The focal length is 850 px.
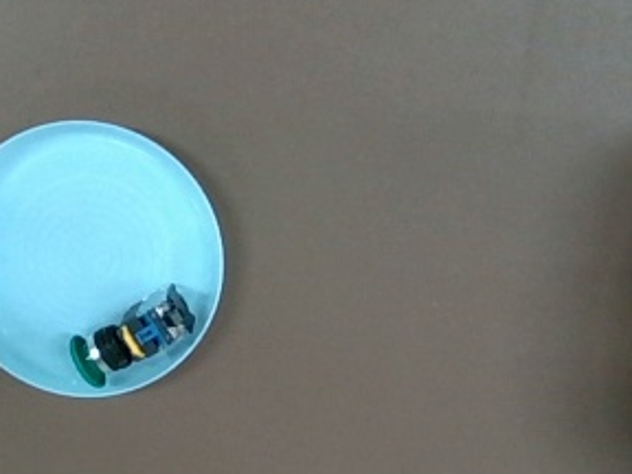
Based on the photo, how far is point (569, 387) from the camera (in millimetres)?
594

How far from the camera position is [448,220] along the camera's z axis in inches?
22.46

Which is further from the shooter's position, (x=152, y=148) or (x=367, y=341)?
(x=367, y=341)

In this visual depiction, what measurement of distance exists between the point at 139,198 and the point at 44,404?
162 mm

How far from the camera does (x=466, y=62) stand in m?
0.553

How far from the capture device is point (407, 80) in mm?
553

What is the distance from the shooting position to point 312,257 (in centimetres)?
57.1

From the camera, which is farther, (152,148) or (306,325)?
(306,325)

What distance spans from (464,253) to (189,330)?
0.617 ft

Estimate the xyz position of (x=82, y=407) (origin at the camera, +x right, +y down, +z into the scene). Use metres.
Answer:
(-0.163, 0.119, 0.584)

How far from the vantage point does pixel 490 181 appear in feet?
1.860

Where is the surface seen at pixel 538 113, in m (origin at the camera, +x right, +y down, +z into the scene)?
(0.142, -0.080, 0.560)

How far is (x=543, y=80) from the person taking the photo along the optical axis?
0.557 metres

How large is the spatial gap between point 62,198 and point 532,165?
12.19 inches

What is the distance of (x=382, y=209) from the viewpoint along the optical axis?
0.568 metres

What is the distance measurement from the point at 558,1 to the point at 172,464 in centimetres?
40.2

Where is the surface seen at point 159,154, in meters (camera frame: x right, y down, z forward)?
(-0.102, -0.053, 0.542)

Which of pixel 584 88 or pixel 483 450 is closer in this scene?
pixel 584 88

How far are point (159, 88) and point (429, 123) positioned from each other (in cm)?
17.7

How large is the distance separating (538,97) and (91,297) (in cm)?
32.3

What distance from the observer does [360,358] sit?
23.05 inches
